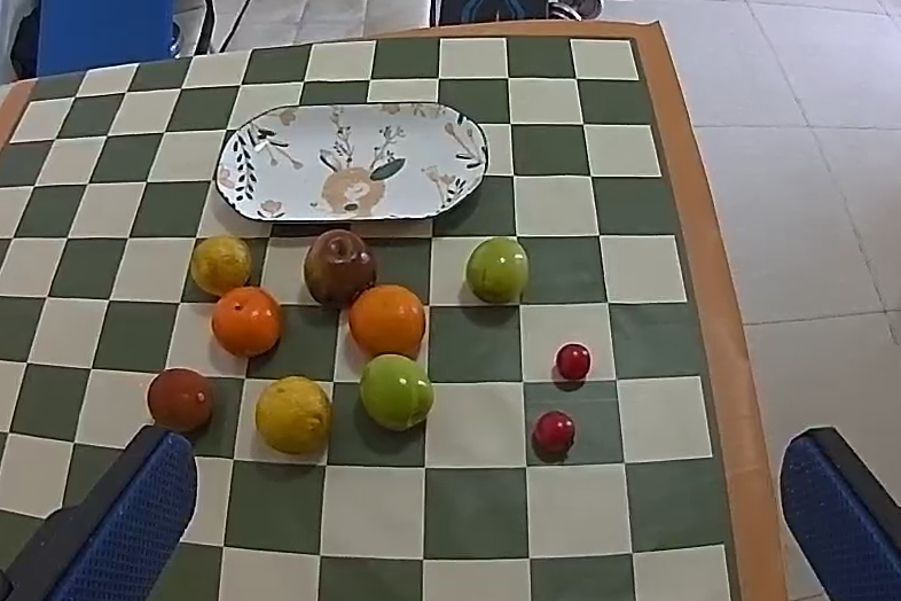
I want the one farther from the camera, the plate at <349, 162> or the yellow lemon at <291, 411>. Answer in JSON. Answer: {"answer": "plate"}
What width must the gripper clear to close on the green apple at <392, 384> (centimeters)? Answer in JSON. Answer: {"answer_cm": 6}
